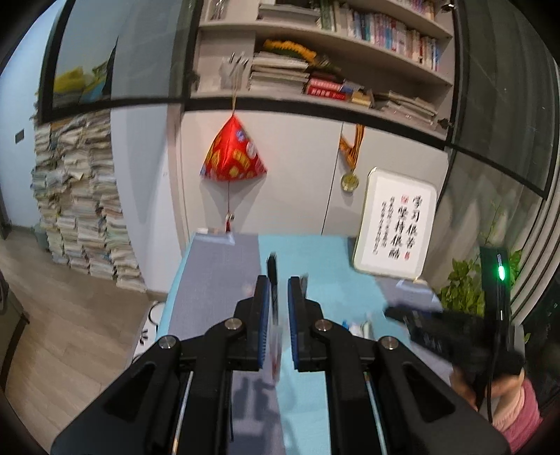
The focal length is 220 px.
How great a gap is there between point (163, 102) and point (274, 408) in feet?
2.166

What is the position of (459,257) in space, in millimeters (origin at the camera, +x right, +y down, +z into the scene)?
(779, 126, 690)

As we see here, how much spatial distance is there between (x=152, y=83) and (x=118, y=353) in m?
0.975

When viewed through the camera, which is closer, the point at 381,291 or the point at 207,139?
the point at 381,291

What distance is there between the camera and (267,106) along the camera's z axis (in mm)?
584

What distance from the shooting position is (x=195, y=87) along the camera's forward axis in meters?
0.569

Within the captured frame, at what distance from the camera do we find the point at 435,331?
13.1cm

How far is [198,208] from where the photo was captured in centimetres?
72.6

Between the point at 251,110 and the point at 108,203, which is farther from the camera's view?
the point at 108,203

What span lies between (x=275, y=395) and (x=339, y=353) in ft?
0.806

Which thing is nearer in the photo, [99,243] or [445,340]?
[445,340]

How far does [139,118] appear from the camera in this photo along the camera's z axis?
1.574 feet

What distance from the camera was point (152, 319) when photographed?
79.2 cm

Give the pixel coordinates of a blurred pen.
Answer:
[275,347]

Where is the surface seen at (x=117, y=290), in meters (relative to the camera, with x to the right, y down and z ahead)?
(-0.881, 0.332, 0.868)

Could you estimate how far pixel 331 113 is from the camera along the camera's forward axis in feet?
1.992

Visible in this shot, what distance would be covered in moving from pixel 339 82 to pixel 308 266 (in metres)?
0.723

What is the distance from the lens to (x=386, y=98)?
687 millimetres
